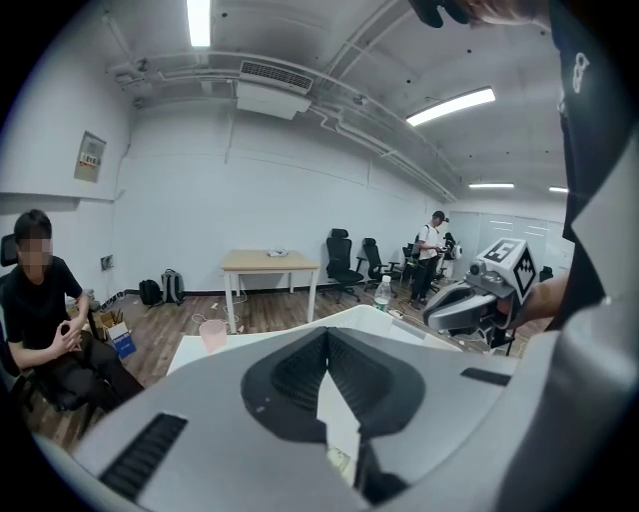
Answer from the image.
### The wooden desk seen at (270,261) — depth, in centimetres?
164.4 centimetres

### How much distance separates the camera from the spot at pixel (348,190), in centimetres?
277.0 centimetres

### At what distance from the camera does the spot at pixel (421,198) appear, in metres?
3.893 metres

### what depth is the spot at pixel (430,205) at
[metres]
4.191 metres

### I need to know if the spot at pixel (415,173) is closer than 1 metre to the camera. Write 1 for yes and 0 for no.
0

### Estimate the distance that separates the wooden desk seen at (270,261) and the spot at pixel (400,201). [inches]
137.1 inches

